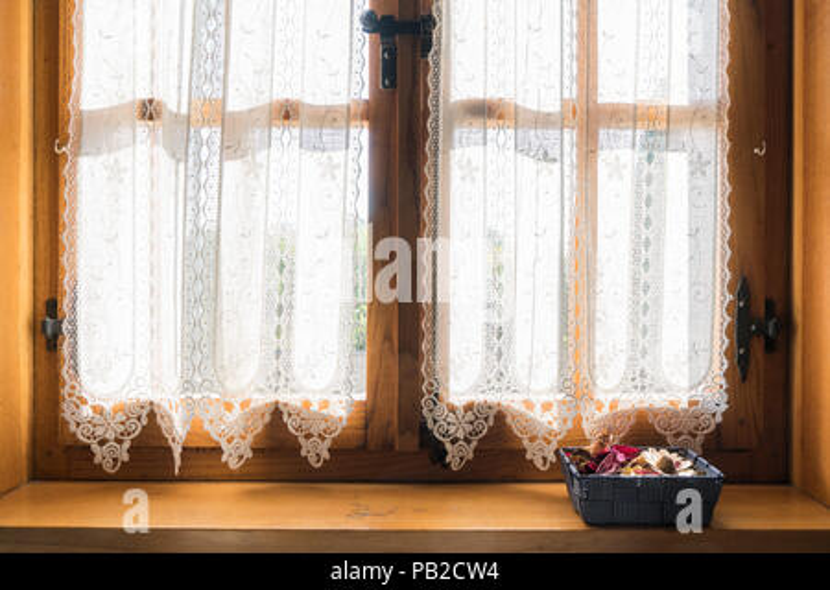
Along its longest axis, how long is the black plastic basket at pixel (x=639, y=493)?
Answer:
17.2 cm.
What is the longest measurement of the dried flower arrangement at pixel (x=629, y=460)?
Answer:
16.2 cm.
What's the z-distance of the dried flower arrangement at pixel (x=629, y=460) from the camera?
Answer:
94.7 cm.
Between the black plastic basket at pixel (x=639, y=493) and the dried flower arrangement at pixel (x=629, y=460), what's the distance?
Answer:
5.0 cm.
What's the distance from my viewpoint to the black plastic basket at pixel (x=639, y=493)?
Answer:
90.7 cm.
